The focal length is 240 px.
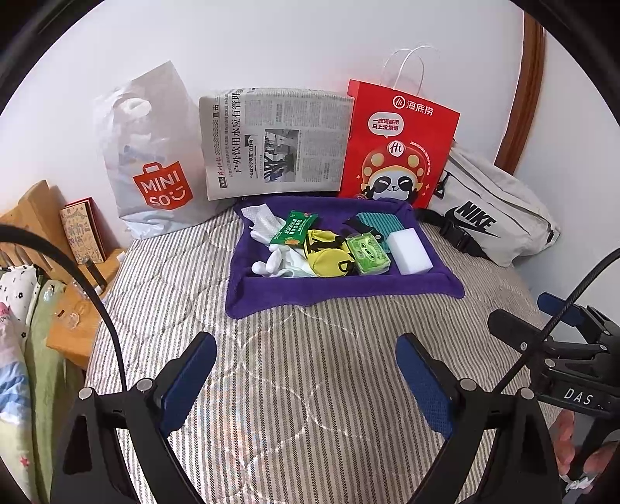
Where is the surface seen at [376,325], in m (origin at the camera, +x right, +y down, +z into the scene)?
(0.100, 0.080, 0.320)

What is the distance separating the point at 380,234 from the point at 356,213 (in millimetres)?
90

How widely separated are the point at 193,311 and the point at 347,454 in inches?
10.77

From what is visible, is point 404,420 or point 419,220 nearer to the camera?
point 404,420

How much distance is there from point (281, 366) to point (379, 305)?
169 millimetres

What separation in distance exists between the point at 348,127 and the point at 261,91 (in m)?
0.173

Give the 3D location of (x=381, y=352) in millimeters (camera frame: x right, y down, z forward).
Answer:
(101, 111, 293)

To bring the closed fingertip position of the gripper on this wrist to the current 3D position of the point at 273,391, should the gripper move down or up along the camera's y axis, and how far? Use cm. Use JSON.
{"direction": "down", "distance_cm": 10.7}

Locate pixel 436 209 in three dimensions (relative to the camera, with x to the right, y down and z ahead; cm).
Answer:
(30.9, -14.0, 49.1)

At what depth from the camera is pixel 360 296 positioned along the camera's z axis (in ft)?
1.143

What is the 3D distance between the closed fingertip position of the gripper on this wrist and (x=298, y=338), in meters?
0.179

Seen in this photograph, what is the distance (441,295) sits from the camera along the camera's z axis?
0.364 m

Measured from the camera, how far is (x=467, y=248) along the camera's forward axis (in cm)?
44.4

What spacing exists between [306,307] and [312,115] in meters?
0.324

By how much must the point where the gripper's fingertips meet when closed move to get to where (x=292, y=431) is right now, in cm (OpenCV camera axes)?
(-1.5, 14.5, 8.9)

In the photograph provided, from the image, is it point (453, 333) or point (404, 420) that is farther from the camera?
point (453, 333)

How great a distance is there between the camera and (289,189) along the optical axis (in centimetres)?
44.4

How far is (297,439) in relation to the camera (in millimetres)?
212

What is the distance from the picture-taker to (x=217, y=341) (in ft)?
0.931

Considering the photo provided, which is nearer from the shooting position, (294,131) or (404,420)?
(404,420)

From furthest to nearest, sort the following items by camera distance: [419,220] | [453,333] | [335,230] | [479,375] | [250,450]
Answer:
[419,220] > [335,230] > [453,333] > [479,375] > [250,450]

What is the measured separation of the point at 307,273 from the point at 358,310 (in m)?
0.091

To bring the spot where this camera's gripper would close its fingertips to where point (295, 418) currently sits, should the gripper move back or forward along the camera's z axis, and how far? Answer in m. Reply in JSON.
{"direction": "forward", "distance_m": 0.099}

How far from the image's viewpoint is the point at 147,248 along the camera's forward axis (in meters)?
0.382

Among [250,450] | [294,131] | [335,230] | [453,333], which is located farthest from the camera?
[335,230]

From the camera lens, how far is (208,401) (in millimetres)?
231

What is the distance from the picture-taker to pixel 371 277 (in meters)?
0.331
